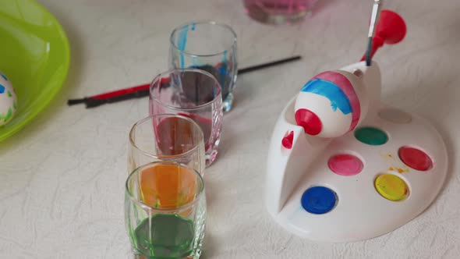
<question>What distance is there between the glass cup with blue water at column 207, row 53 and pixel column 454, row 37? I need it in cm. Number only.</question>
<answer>22.0</answer>
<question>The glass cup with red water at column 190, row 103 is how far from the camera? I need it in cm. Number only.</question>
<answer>63.6</answer>
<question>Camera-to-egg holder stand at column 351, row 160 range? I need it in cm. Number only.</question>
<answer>58.4</answer>
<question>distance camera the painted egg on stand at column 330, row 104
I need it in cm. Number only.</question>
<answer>54.9</answer>
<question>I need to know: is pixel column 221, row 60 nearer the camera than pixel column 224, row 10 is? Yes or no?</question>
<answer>yes</answer>
